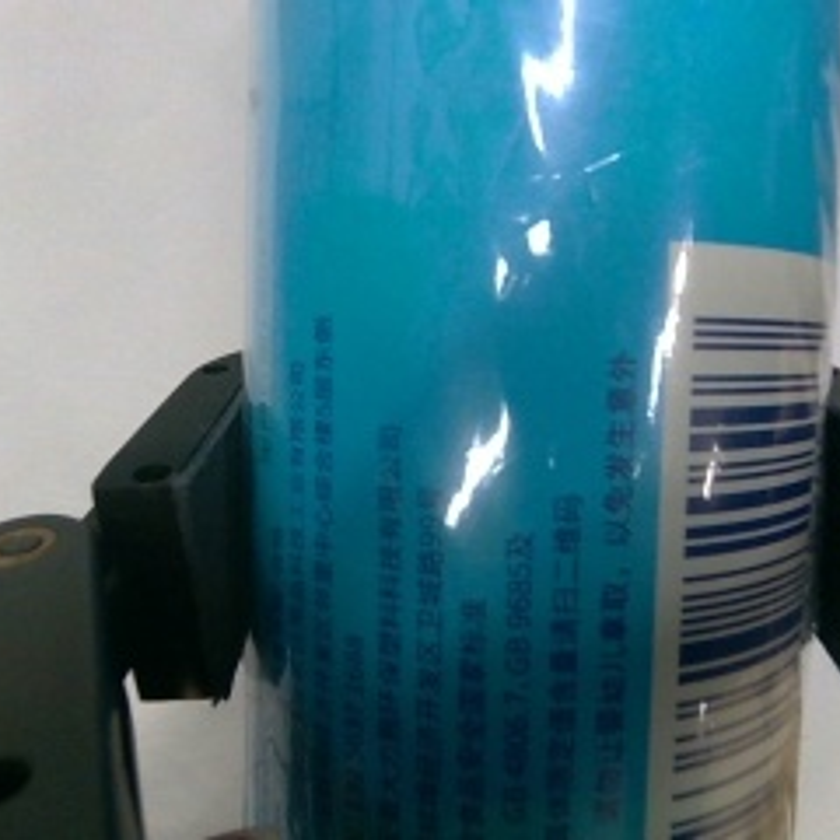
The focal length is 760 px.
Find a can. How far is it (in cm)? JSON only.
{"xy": [547, 173], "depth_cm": 6.5}
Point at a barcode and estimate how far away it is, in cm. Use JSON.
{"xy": [743, 411], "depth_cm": 7.1}
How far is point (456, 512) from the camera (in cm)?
6.8
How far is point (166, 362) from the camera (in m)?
0.164
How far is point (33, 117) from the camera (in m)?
0.160
